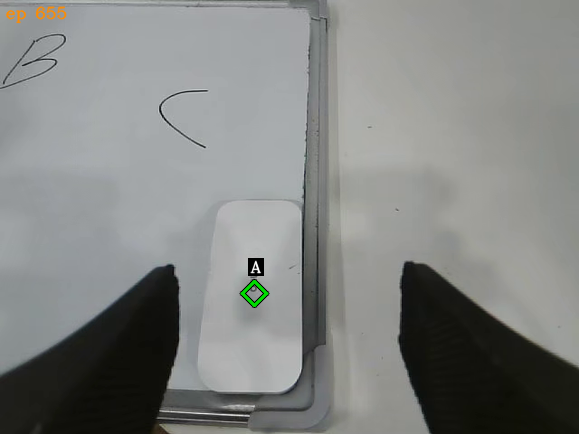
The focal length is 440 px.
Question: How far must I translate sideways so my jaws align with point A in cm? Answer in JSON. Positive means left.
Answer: {"left_cm": 1.8}

